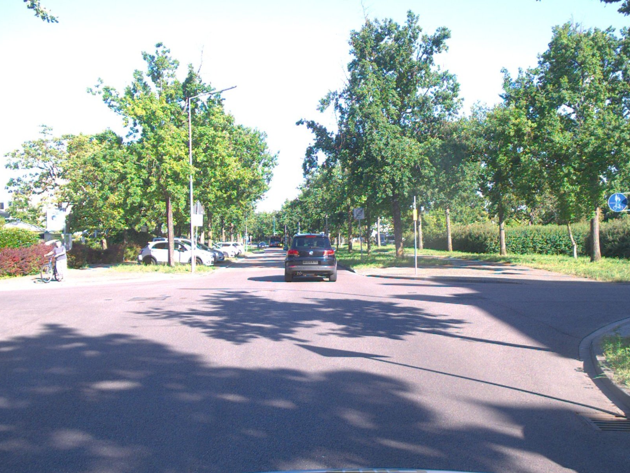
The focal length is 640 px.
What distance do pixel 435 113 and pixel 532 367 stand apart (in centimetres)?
2715

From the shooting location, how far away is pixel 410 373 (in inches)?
274

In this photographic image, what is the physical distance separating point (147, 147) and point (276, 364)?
2478 cm

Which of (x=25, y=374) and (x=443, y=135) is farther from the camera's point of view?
(x=443, y=135)

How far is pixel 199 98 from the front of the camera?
3369 centimetres

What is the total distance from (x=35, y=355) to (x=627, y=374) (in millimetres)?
7639

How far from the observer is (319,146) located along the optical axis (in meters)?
35.3

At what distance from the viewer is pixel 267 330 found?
33.4 feet

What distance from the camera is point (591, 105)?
2605 cm

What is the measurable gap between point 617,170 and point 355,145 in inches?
593

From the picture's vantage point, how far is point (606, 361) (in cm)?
706

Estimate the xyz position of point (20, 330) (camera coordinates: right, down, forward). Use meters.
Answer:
(-5.23, 1.59, 11.56)

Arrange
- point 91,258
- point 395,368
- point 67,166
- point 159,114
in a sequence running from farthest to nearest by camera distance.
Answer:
point 67,166 → point 91,258 → point 159,114 → point 395,368

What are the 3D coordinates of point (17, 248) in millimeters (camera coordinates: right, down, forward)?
(-15376, 584, 33605)

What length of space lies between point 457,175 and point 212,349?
3052cm

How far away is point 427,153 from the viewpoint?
31077 millimetres

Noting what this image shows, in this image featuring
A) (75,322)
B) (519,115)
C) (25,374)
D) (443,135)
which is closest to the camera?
(25,374)

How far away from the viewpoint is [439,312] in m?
12.1

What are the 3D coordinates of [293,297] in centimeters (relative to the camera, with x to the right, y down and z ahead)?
(-52, 141, 1561)

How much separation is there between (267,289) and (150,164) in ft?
48.9

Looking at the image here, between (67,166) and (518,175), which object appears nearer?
(518,175)

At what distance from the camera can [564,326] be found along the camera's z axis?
10249 millimetres

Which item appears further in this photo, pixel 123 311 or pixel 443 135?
pixel 443 135
